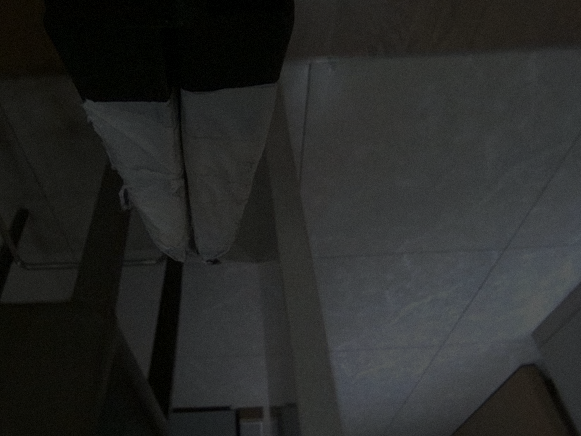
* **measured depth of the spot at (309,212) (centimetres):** 117.0
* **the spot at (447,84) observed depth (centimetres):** 93.4
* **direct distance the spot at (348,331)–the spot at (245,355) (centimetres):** 40.4
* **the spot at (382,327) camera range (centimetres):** 167.4
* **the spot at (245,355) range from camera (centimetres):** 174.7
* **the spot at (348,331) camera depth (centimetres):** 167.3
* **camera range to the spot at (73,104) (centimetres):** 86.3
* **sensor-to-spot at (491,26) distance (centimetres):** 85.9
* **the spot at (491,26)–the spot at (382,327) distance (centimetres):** 109.7
